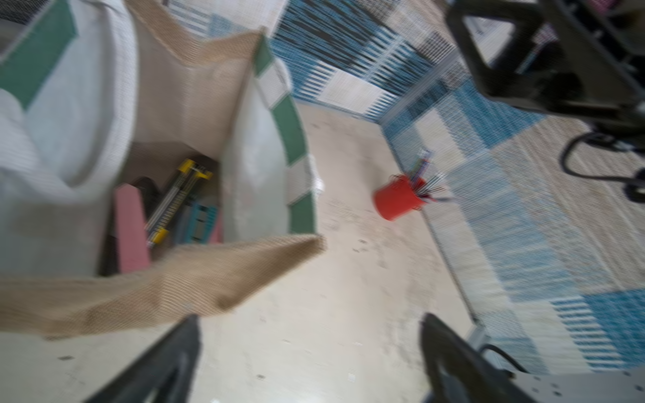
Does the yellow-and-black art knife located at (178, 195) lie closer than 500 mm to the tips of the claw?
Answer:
yes
